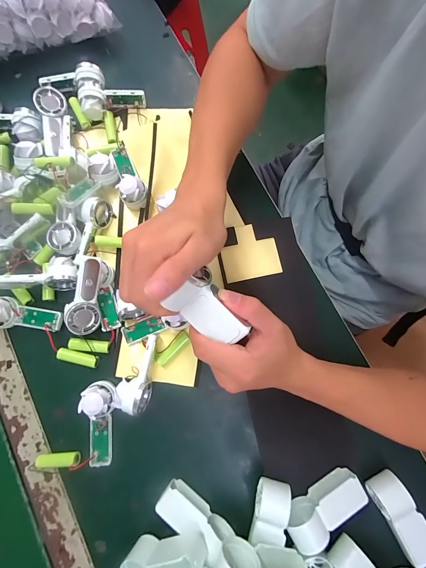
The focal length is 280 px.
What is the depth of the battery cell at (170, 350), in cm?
35.7
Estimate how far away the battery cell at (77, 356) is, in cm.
35.8
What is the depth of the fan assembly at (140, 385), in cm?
34.2
